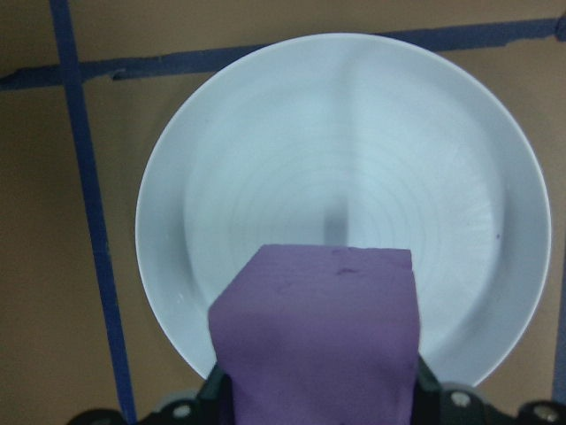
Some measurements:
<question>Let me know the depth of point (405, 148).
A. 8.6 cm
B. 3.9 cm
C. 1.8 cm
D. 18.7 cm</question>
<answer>D</answer>
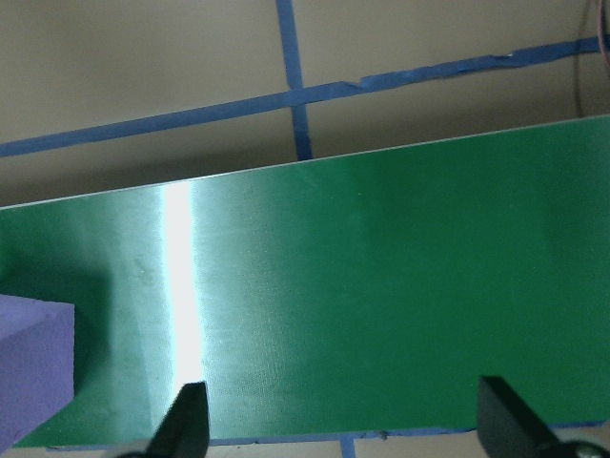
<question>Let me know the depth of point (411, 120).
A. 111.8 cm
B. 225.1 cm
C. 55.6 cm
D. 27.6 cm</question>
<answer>D</answer>
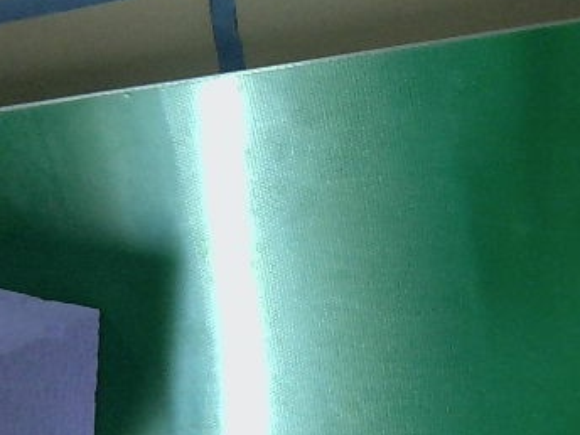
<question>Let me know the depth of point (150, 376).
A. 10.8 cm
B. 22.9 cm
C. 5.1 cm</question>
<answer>B</answer>
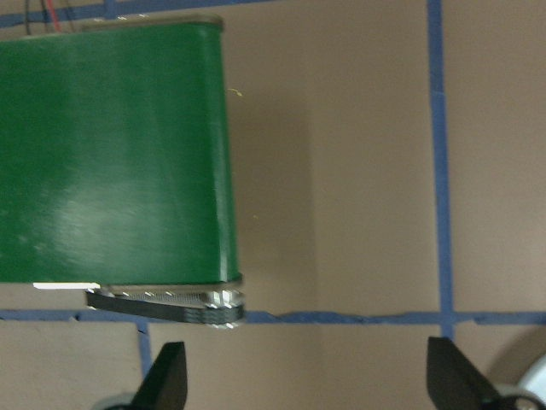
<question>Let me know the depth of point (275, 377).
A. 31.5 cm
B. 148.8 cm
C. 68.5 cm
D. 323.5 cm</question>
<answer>A</answer>
